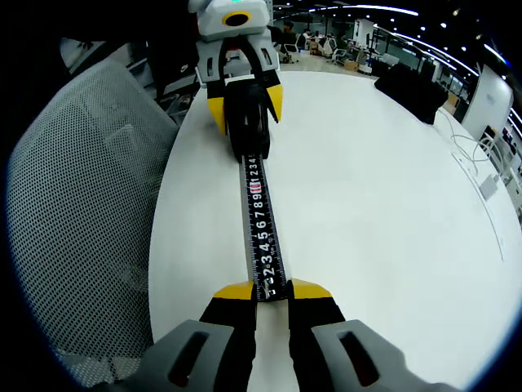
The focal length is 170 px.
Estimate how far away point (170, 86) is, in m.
0.741
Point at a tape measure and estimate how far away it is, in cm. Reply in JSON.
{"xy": [262, 233], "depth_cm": 14.1}
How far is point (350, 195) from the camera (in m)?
0.168
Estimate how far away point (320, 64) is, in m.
3.094
